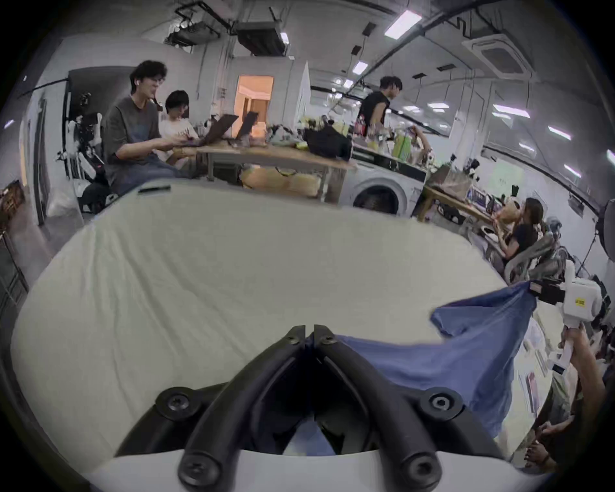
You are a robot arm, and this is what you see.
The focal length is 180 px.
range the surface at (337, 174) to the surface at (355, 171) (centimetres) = 13.2
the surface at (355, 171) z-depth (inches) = 42.0
